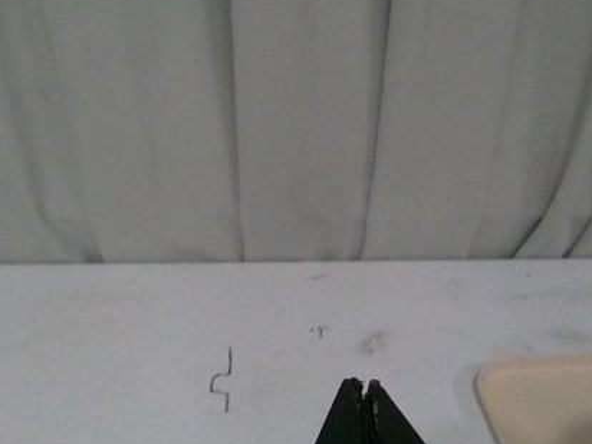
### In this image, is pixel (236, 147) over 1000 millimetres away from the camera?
No.

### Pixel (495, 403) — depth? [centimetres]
41.4 centimetres.

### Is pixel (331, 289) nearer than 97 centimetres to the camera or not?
Yes.

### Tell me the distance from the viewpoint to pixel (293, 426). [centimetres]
39.7 centimetres.

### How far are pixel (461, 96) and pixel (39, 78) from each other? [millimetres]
343 millimetres.

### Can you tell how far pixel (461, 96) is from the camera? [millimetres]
477 millimetres.

